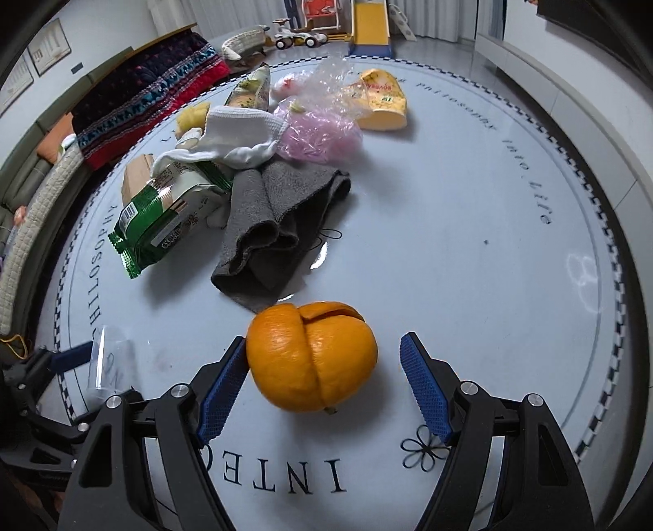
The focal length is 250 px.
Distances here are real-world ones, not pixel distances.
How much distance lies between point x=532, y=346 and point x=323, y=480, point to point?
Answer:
6.4 inches
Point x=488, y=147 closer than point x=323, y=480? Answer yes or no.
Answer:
No
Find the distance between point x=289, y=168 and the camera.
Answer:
7.1 inches
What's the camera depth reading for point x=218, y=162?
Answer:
7.1 inches
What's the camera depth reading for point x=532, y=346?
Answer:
5.0 inches
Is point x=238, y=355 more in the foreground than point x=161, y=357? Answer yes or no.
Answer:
Yes
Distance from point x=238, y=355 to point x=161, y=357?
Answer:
4.3 inches
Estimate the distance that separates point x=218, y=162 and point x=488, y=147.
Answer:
11.1 inches
